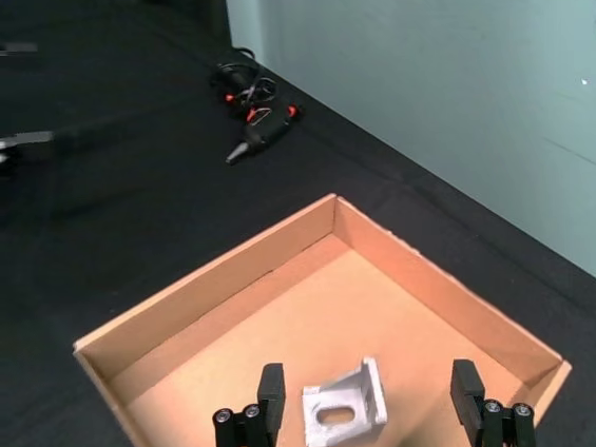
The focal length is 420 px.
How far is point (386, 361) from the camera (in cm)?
27.6
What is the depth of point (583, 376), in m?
0.284
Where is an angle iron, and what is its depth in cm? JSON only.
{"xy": [343, 405], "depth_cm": 24.4}
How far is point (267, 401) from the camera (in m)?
0.141
